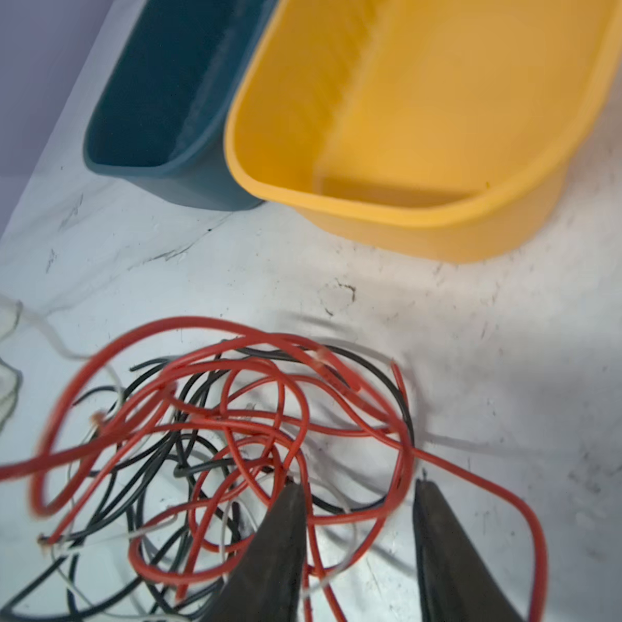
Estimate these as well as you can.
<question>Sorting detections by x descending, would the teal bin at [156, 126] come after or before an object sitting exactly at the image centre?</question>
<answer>After.</answer>
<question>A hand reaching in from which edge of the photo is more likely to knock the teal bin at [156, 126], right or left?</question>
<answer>Left.</answer>
